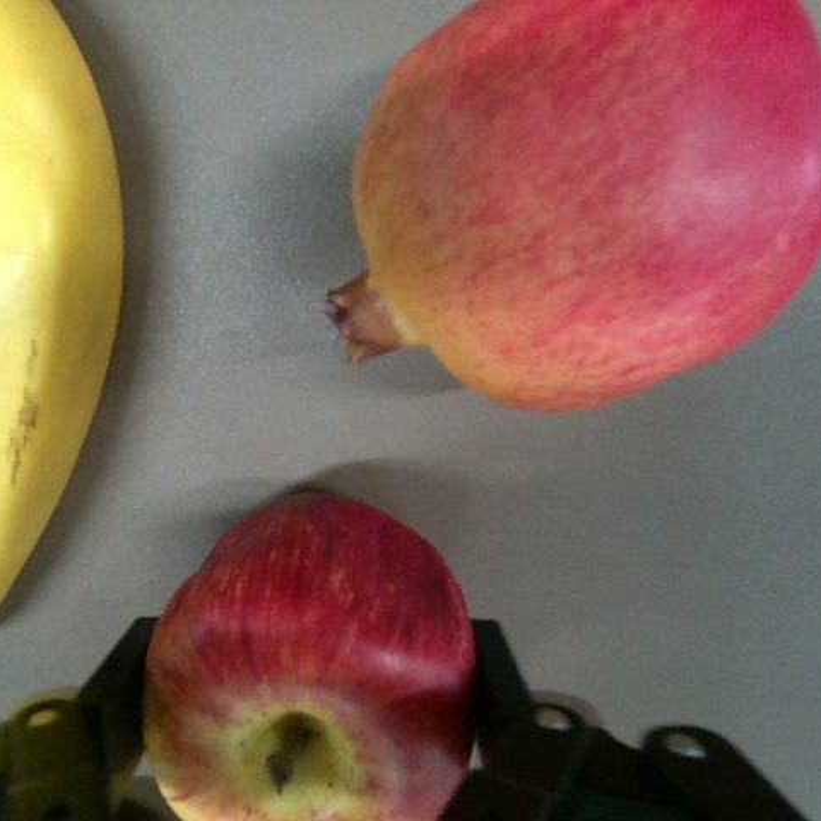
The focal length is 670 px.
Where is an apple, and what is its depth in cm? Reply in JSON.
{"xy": [308, 685], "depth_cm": 11.6}
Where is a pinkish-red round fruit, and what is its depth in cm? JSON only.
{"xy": [597, 180], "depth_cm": 8.6}
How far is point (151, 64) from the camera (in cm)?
15.3
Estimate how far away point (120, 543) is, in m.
0.185
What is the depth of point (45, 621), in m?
0.193
